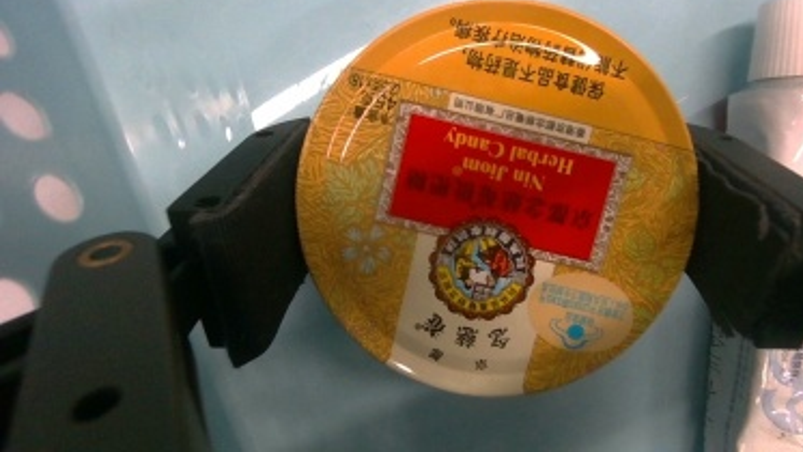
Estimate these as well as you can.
Input: The round candy tin near column 498, row 166 less wide than 3.9in?
A: Yes
B: No
Output: A
Input: Checking: how far is the round candy tin near column 498, row 166 from my camera right now?
A: 2.9in
B: 0.9in
C: 1.6in
Output: A
